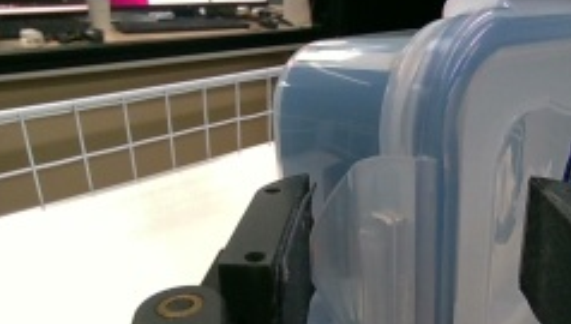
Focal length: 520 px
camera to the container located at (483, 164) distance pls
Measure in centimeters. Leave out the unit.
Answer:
9.6
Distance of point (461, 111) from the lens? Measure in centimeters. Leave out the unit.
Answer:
8.9
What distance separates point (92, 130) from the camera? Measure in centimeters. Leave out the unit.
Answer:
168.0
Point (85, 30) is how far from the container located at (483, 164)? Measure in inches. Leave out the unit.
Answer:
70.0
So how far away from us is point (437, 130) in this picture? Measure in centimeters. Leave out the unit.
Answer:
8.9
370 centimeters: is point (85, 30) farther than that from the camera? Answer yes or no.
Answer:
no
